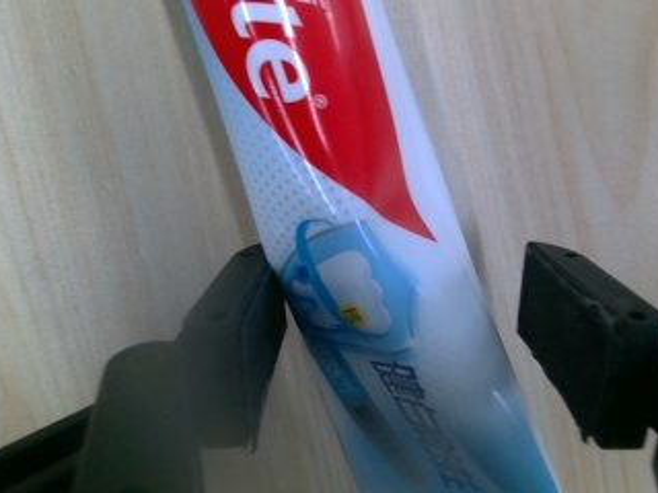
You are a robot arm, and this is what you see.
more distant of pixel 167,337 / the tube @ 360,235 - Pixel 167,337
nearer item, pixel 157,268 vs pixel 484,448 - Pixel 484,448
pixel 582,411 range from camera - 7.4 cm
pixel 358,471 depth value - 11.0 cm
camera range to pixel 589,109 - 11.7 cm
